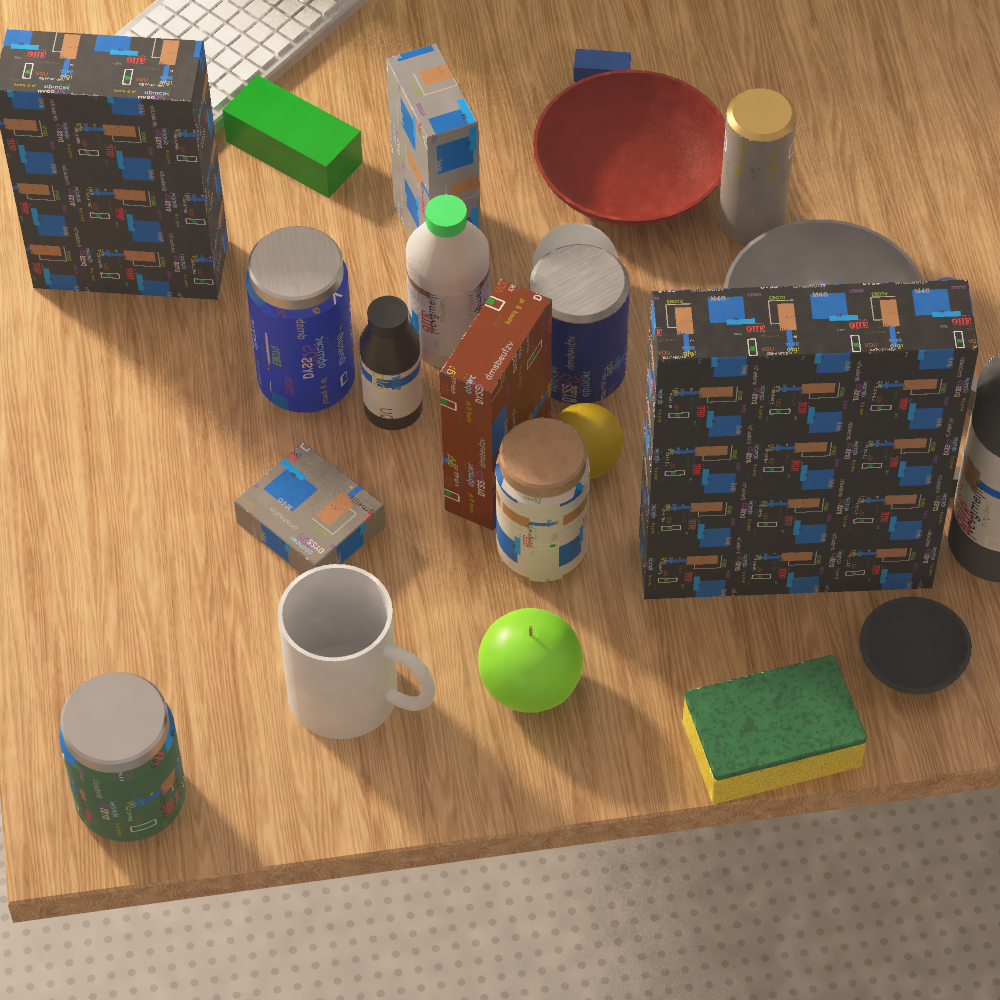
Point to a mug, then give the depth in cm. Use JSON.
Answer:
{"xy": [342, 628], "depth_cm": 226.6}

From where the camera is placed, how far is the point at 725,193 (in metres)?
2.46

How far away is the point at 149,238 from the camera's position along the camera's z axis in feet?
7.91

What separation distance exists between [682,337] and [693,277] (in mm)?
404

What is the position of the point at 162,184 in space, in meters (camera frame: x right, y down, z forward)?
(-0.251, -0.234, 2.355)

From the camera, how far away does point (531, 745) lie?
2.24 metres

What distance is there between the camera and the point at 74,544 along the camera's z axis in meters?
2.34

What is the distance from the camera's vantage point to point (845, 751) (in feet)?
7.22

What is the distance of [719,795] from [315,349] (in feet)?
1.47

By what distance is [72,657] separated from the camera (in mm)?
2285

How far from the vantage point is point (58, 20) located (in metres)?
2.63

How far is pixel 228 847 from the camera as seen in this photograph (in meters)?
2.20

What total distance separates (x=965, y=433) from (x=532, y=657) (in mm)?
409

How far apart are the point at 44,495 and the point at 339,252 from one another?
289mm

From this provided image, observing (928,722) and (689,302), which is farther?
(928,722)

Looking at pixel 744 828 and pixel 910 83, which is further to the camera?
pixel 744 828

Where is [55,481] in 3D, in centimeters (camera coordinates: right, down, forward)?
(-33.2, -1.4, 237.1)

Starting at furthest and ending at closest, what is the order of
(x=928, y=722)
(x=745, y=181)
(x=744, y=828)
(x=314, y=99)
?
(x=744, y=828) → (x=314, y=99) → (x=745, y=181) → (x=928, y=722)

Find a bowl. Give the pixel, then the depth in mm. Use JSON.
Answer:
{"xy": [915, 645], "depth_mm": 2280}
